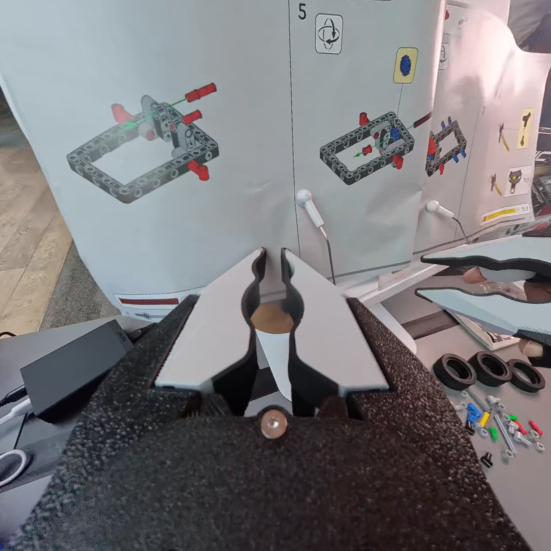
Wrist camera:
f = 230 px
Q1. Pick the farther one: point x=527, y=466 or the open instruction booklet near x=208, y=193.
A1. Point x=527, y=466.

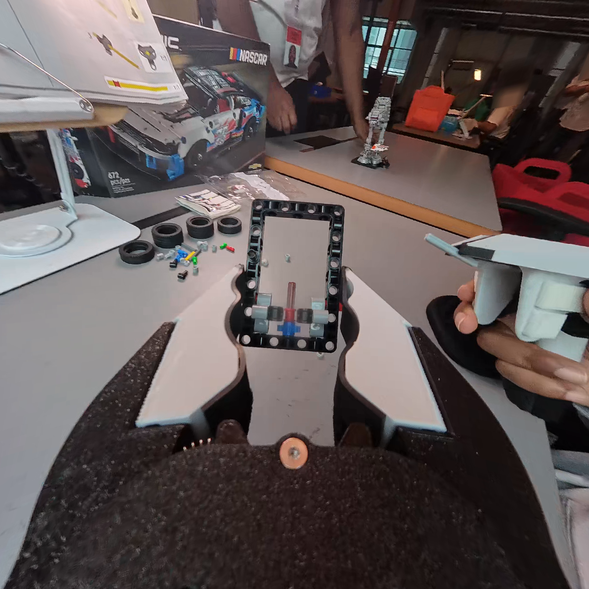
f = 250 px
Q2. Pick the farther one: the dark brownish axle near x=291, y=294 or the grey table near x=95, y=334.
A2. The grey table.

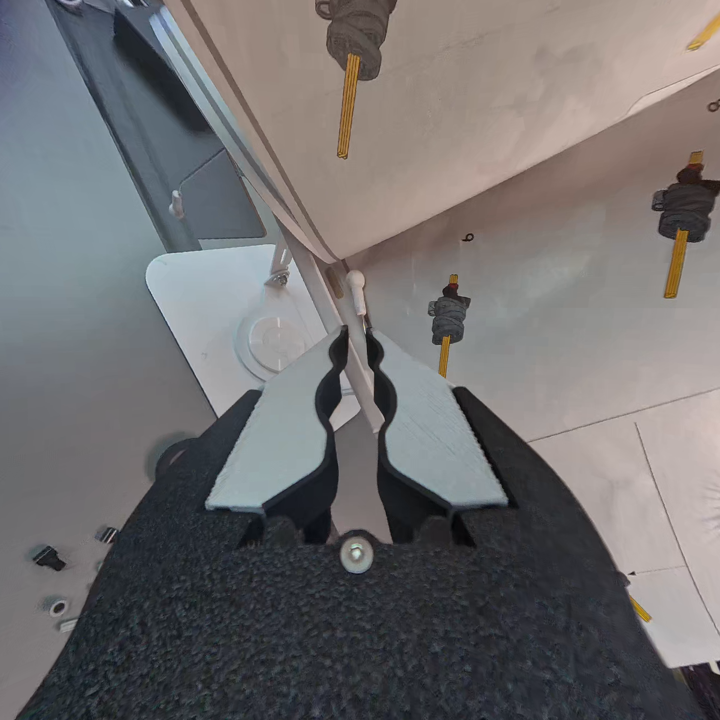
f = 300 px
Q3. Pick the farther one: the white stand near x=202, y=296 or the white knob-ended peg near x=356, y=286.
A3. The white stand.

